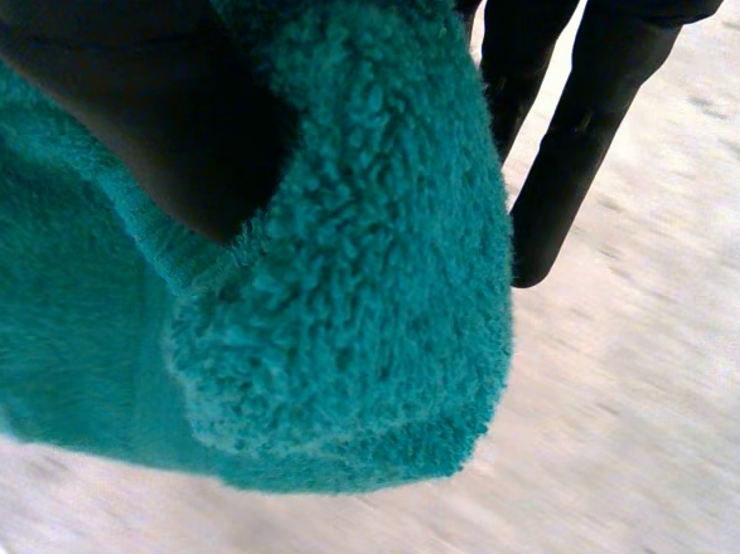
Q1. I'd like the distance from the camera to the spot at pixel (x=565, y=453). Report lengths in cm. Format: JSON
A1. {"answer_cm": 47.2}

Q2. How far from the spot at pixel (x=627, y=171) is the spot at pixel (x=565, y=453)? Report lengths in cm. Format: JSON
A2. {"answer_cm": 31.9}

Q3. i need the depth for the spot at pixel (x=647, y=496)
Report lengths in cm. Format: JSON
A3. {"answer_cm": 46.1}

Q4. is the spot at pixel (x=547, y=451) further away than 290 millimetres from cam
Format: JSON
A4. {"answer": true}

